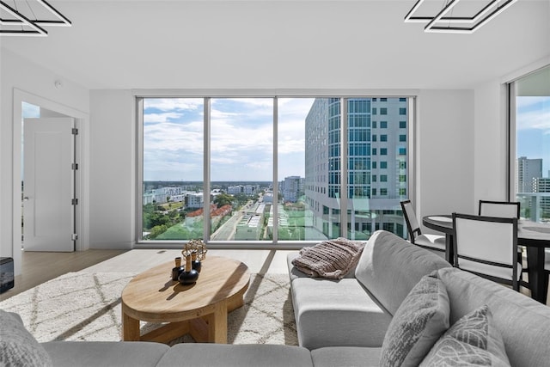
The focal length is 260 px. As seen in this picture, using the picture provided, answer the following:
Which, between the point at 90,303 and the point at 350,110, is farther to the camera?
the point at 350,110

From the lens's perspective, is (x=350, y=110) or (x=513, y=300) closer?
(x=513, y=300)

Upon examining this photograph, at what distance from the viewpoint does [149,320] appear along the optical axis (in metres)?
1.53

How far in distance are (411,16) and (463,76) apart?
258 centimetres

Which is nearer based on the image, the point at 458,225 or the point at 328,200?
the point at 458,225

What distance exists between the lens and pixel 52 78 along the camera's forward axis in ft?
12.4

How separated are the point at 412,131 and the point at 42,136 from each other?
6311 millimetres

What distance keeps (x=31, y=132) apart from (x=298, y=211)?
4624 millimetres

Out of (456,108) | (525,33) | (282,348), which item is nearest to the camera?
(282,348)

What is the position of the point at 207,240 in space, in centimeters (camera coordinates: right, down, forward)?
(-121, 102, 461)

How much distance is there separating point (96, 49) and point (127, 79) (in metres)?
0.89

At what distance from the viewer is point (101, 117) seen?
447cm

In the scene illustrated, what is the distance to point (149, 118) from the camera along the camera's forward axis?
465 centimetres

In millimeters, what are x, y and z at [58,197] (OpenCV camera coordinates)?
(-3566, 226, 4219)

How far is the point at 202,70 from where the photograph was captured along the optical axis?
372cm

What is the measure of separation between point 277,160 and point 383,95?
85.6 inches

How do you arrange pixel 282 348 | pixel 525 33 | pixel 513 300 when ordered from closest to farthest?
pixel 513 300, pixel 282 348, pixel 525 33

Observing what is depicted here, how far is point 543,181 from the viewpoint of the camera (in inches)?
139

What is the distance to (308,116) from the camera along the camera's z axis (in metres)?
4.64

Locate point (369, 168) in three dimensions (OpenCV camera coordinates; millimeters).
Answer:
(1697, -279, 4629)

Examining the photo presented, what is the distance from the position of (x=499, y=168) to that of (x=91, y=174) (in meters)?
6.76

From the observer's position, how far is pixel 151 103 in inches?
182

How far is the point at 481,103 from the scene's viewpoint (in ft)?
14.3
